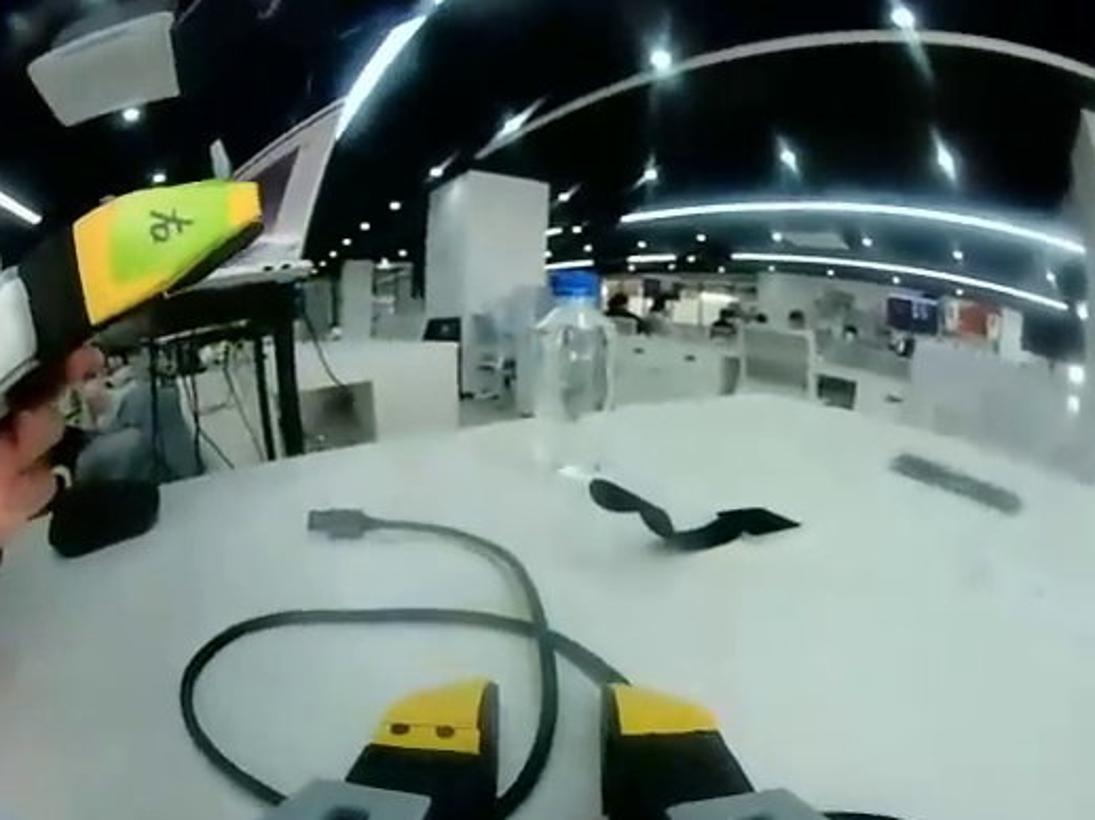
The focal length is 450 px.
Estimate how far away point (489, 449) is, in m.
0.378
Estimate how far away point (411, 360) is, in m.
1.785
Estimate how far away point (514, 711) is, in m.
0.119
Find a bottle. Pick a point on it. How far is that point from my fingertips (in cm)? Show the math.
Where the fingertips would meet: pixel (601, 652), depth ≈ 12.8 cm
Bottle: pixel (573, 341), depth ≈ 28.5 cm
Forward = object depth − fingertip depth = 28.5 − 12.8 = 15.7 cm
Right of the fingertips ≈ -0.5 cm
Down from the fingertips ≈ -14.0 cm
Distance = √(forward² + right² + down²) = √(15.7² + (-0.5)² + (-14.0)²) = 21.0 cm
